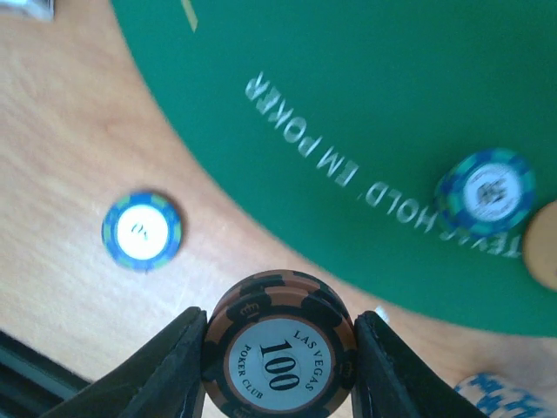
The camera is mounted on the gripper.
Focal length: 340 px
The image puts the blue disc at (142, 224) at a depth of 172 mm.
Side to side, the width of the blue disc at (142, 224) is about 41 mm.
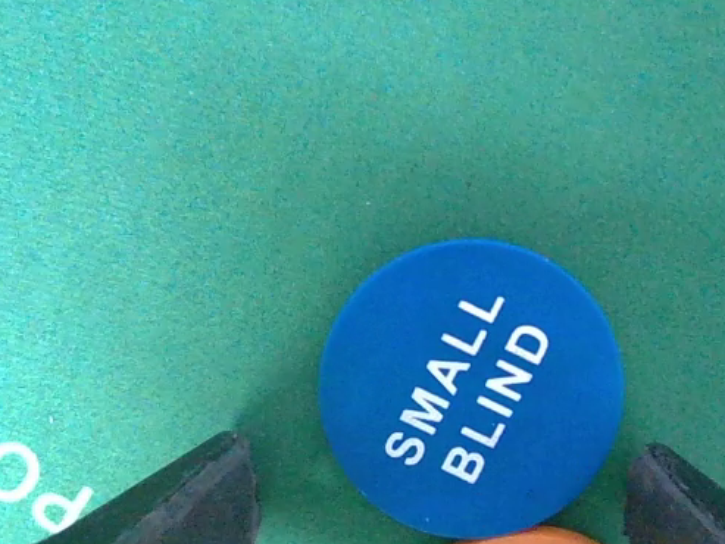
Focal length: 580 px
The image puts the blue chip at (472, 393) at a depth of 90 mm.
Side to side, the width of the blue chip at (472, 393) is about 47 mm.
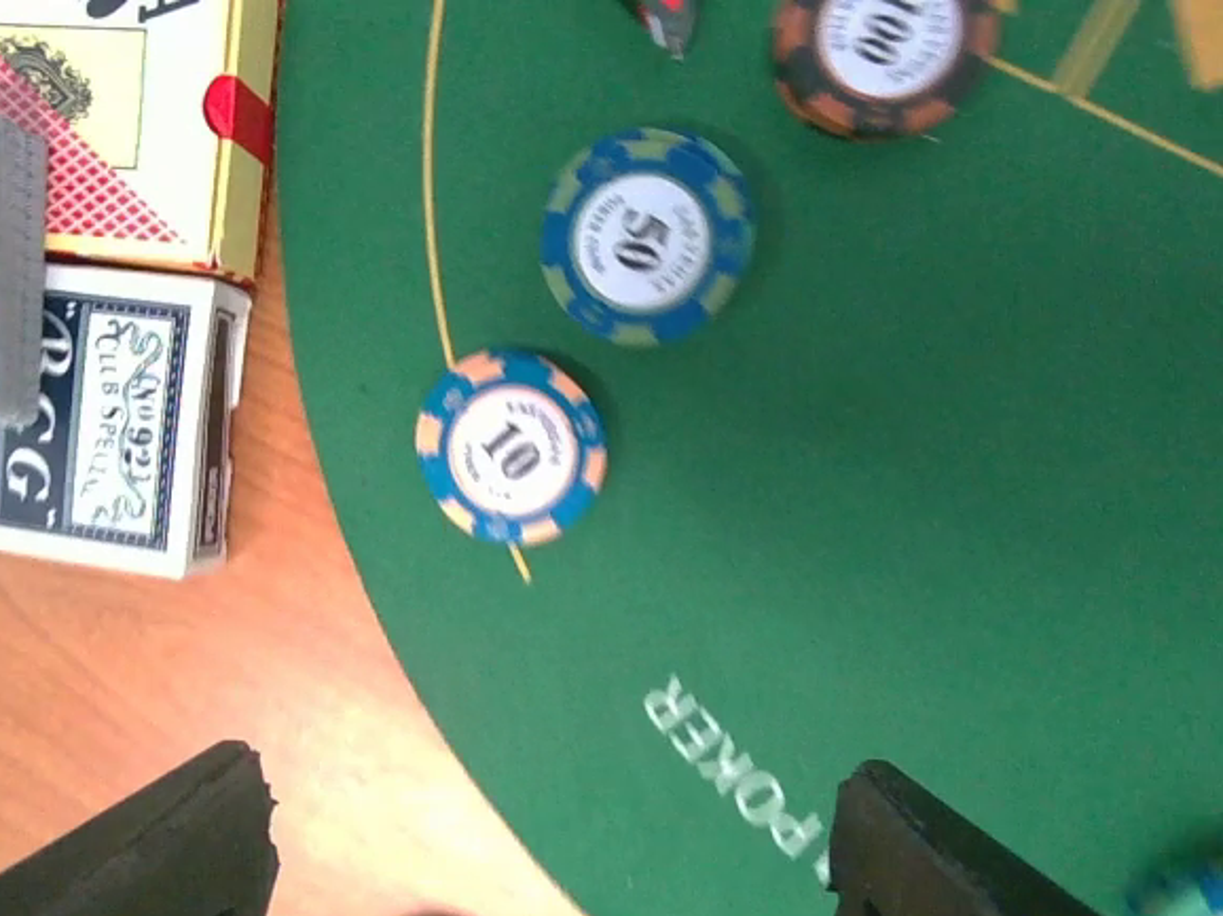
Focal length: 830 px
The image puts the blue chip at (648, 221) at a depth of 163 mm.
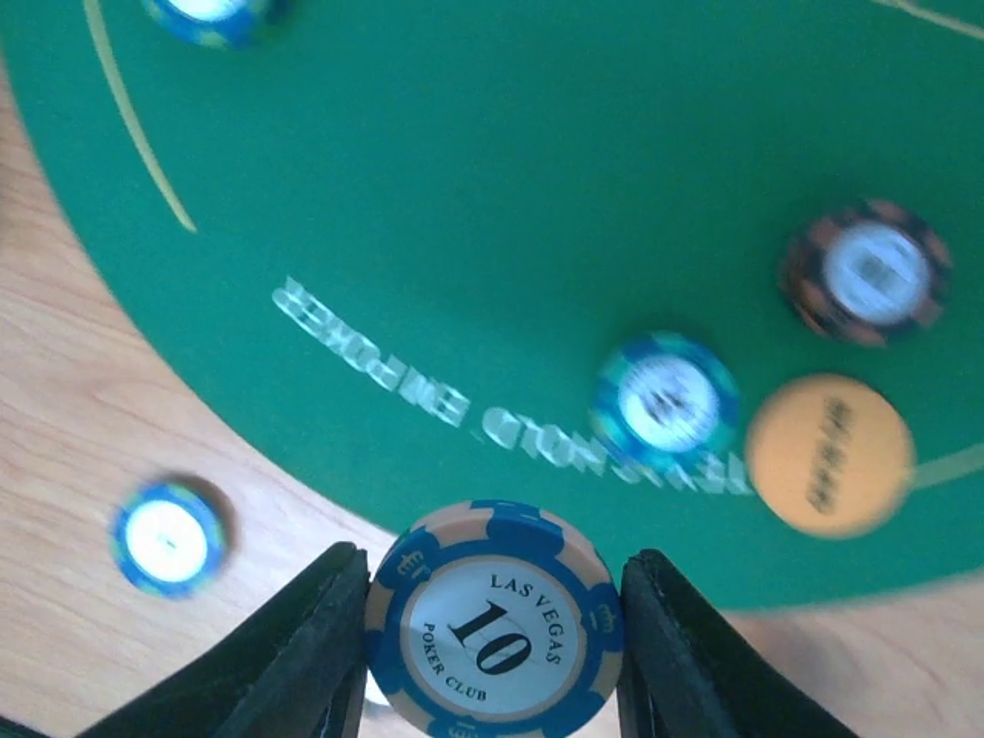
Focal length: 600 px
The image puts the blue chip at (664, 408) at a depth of 180 mm.
